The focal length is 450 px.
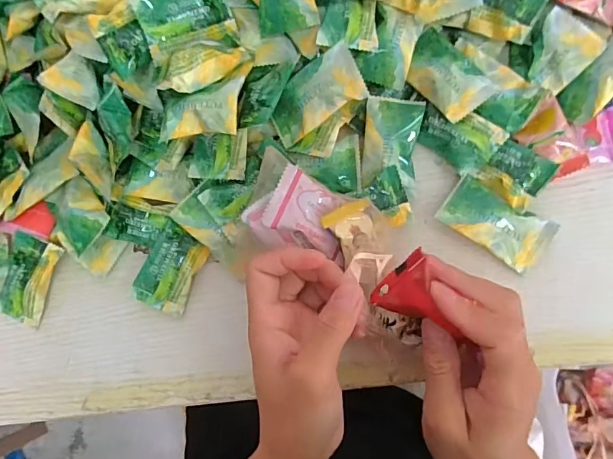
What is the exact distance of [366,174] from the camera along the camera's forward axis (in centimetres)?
31.9

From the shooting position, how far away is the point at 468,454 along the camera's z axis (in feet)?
0.806

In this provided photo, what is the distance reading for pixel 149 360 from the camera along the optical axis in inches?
12.77

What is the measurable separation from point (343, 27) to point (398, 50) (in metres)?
0.040

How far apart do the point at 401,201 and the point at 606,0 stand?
0.618 feet

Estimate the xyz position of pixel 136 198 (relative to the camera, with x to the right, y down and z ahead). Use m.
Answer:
(-0.125, -0.023, 0.322)

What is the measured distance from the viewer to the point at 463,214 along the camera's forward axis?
30.5 centimetres

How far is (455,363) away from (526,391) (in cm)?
3.7

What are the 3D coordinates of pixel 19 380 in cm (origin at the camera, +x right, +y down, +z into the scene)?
(-22.0, 11.6, 33.4)

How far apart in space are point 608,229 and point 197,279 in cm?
29.0

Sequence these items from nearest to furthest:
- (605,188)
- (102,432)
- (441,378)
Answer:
(441,378)
(605,188)
(102,432)

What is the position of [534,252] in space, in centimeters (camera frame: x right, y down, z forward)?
(15.3, 1.5, 30.5)

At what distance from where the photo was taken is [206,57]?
0.284 metres

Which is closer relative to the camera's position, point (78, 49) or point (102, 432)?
point (78, 49)

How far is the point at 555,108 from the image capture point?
30.5 cm

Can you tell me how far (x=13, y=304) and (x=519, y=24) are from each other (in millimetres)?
409

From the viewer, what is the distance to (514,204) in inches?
11.83

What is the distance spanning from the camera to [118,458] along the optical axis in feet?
3.557

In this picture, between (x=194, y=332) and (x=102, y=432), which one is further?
(x=102, y=432)

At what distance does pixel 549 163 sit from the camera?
301mm

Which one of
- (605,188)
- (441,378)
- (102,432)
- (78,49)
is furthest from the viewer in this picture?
(102,432)

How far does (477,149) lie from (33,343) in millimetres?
357
